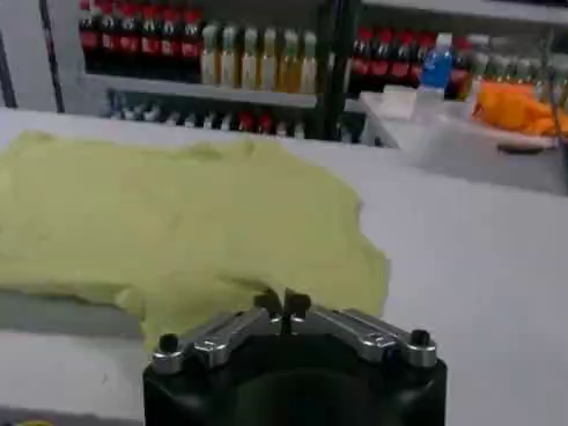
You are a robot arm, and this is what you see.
Would you say pixel (x=137, y=396) or pixel (x=257, y=262) is farther from the camera? Pixel (x=257, y=262) is deeper.
Report the depth value at pixel (x=559, y=324). A rough figure will do. It's 35 cm away.
please estimate depth for pixel (x=329, y=51)
A rough figure will do. Its depth is about 127 cm.
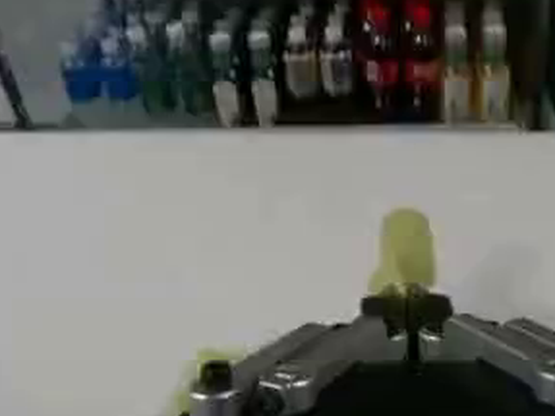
Would you say pixel (x=318, y=66) or pixel (x=339, y=153) is farther from the camera? Pixel (x=318, y=66) is deeper.
Report the depth value at pixel (x=395, y=76). A rough figure will do. It's 114 cm away.
please estimate depth for pixel (x=236, y=99)
A rough figure will do. Its depth is about 125 cm.
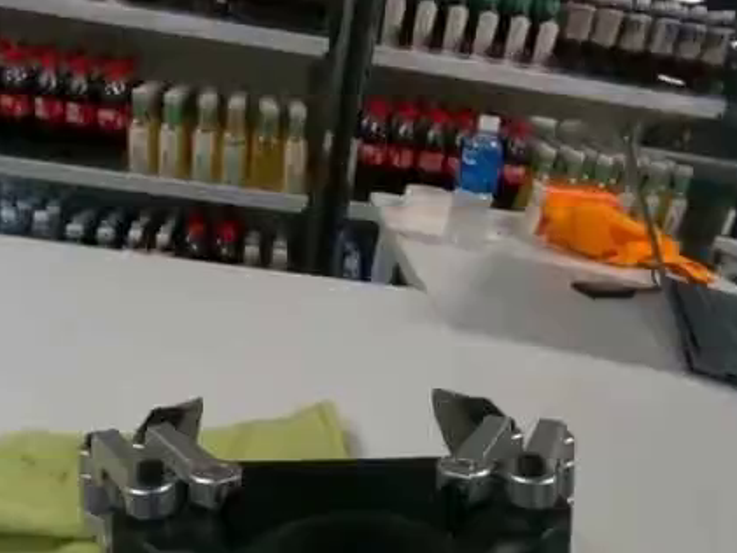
Would you say pixel (x=681, y=235) or pixel (x=237, y=429) is farther from the camera? Pixel (x=681, y=235) is deeper.
Report the depth value at pixel (x=520, y=168). A rough figure will do. It's 148 cm away.
please estimate depth for pixel (x=219, y=240)
A rough figure will do. Its depth is about 140 cm.
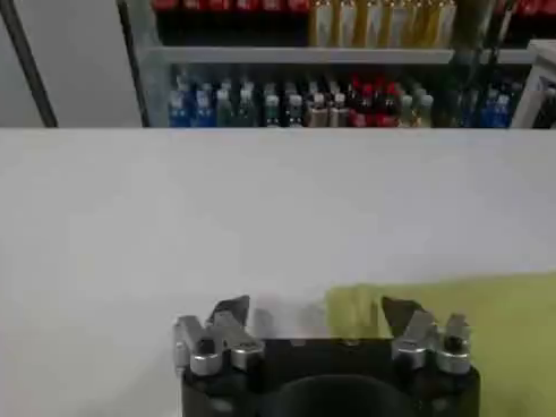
Would you say pixel (x=48, y=291) or pixel (x=266, y=81) is farther from the camera? Pixel (x=266, y=81) is deeper.
Report the depth value at pixel (x=296, y=104). A rough figure will do. It's 119 cm away.
please estimate depth for pixel (x=187, y=110)
A rough figure will do. Its depth is about 120 cm.
